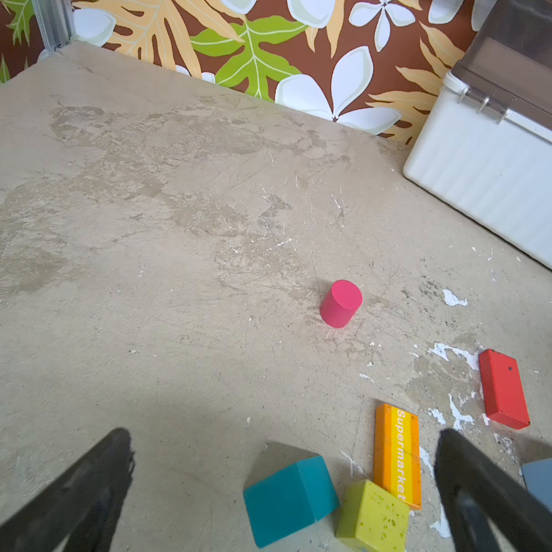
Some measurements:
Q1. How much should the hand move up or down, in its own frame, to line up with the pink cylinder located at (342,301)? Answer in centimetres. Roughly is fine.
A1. down: 5 centimetres

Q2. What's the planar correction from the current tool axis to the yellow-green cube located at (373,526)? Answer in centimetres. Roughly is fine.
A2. right: 5 centimetres, then down: 11 centimetres

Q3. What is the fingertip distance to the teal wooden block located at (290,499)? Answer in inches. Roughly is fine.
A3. 4 inches

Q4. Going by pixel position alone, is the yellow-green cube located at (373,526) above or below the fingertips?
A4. below

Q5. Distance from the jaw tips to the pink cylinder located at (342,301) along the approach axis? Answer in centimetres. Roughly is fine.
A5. 17 centimetres

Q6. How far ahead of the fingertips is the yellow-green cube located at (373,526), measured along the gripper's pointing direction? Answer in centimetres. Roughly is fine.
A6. 3 centimetres

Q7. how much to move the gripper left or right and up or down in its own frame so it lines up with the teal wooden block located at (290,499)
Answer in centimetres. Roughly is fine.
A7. right: 1 centimetre, then down: 10 centimetres

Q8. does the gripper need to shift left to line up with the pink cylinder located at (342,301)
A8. nope

